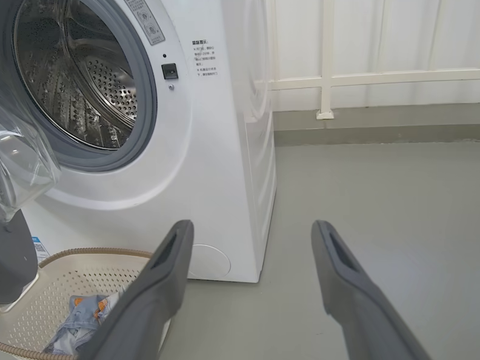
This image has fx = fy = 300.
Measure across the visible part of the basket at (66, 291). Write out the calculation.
Actual size ≈ 22.6 cm
Edge pixels: (17, 358), (99, 248)
Apparent size = sqrt((99 - 17)^2 + (358 - 248)^2) = 137 px
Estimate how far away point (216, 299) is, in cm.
60.6
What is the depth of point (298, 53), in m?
1.115
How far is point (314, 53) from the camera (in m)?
1.104
